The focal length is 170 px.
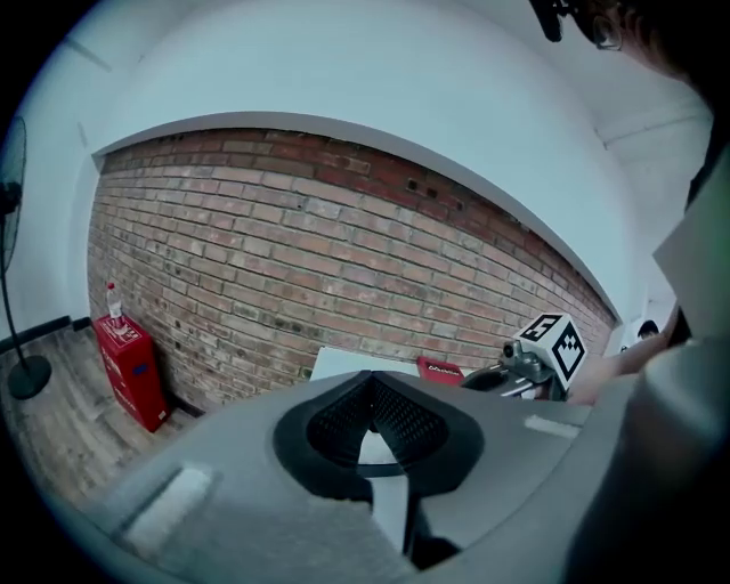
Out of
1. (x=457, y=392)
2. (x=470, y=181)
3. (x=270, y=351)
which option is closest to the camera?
(x=457, y=392)

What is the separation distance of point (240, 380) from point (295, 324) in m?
0.399

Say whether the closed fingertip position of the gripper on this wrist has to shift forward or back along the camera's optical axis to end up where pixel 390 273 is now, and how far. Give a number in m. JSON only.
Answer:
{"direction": "forward", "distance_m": 0.462}

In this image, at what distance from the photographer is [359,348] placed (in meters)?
0.605

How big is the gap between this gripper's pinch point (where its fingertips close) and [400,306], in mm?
496

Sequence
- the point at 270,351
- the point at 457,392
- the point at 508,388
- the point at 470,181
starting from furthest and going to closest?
the point at 270,351 > the point at 470,181 > the point at 508,388 > the point at 457,392

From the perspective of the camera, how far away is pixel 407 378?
0.091 metres

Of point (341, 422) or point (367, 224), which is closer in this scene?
point (341, 422)

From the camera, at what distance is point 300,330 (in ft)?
1.886

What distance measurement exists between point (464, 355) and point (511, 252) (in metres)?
0.488

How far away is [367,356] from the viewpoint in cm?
60.9

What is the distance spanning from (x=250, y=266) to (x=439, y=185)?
0.722 metres

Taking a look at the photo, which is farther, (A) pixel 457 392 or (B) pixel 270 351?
(B) pixel 270 351

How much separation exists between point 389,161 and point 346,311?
1.773 ft

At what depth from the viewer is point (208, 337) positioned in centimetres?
54.8

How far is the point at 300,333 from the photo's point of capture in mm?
577

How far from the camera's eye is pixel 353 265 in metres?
0.557

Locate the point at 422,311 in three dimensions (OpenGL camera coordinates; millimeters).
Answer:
(204, -82, -605)

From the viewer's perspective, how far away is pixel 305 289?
55.5cm

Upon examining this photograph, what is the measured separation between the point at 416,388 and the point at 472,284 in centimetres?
66.4

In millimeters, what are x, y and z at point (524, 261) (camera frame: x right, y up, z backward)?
(715, 125, -617)

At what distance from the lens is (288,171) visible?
48.6 centimetres

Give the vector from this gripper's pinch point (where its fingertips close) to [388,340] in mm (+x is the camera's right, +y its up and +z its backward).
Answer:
(72, -133, -500)

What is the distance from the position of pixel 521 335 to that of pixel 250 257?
2.368 feet

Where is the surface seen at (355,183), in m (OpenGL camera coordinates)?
(-0.036, 0.349, -0.514)

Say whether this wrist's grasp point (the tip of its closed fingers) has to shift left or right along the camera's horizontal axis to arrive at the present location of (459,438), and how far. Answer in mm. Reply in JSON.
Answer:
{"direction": "right", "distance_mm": 21}

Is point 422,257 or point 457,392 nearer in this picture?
point 457,392
